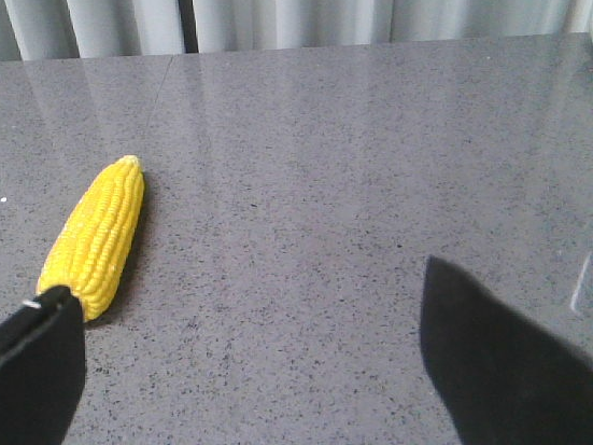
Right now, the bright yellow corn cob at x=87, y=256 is 26.1 cm from the gripper tips.
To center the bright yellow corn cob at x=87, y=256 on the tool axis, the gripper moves 10.9 cm to the left and 10.5 cm down.
